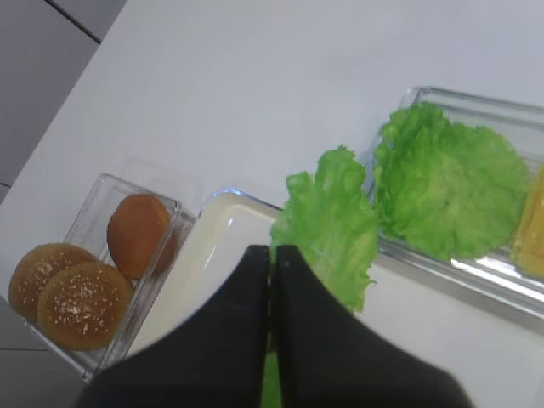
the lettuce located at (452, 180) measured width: 117 millimetres
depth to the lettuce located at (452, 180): 333 millimetres
